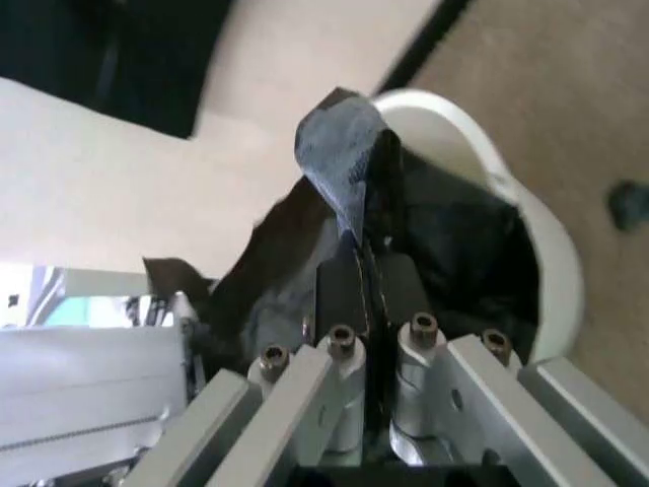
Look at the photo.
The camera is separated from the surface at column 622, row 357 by 14.7 inches.
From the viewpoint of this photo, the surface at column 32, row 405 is 42.5 inches away.
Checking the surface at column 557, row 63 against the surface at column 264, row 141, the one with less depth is the surface at column 557, row 63.
